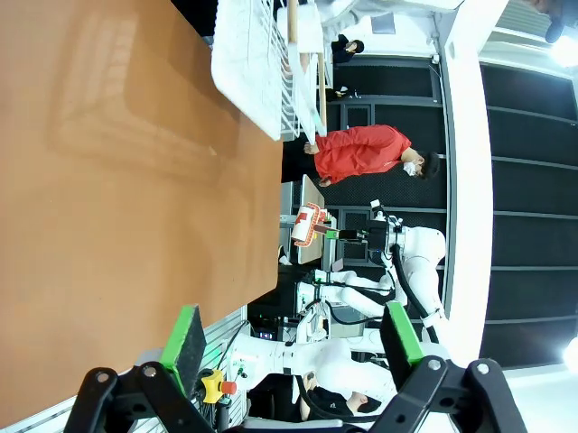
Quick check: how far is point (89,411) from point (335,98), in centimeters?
347.3 cm
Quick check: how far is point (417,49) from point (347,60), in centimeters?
81.1 cm
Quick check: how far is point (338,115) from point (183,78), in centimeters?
290.9 cm
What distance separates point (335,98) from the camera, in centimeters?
323.2 cm
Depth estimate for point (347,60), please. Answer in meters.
3.184 m
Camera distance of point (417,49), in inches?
119.9 in
